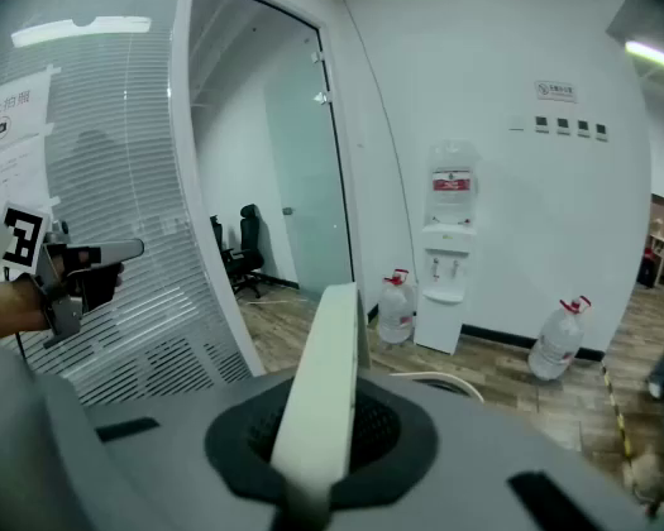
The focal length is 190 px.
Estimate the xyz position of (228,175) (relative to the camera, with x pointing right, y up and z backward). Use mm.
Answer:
(-1528, 1346, -2502)

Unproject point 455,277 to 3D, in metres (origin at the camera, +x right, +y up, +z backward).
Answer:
(0.675, -0.061, -0.928)

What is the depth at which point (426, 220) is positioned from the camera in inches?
41.35

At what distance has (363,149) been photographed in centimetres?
121.3

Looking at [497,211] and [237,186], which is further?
[237,186]

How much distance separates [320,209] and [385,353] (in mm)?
1145

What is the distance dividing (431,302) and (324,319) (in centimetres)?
114.1

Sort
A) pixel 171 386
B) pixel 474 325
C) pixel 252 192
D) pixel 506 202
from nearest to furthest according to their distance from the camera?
pixel 171 386, pixel 506 202, pixel 474 325, pixel 252 192

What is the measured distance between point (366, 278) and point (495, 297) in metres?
0.92

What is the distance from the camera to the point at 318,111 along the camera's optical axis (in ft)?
3.60

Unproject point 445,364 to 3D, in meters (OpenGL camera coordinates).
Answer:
(0.721, -0.625, -1.011)

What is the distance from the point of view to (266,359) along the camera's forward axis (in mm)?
1319

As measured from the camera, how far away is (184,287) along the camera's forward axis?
0.56m

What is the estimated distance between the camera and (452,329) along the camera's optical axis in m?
1.01

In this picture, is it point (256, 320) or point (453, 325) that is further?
point (256, 320)

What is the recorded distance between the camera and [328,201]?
1324 mm

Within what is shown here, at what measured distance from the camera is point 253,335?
1616mm

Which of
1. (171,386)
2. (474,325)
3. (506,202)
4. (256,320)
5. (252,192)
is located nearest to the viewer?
(171,386)

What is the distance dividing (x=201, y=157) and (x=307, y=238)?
3.12m

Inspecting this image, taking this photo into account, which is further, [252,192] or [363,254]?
[252,192]

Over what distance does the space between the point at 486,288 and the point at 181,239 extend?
5.261 feet

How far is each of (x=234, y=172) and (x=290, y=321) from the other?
2160 millimetres

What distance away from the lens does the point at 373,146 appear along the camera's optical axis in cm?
119.9
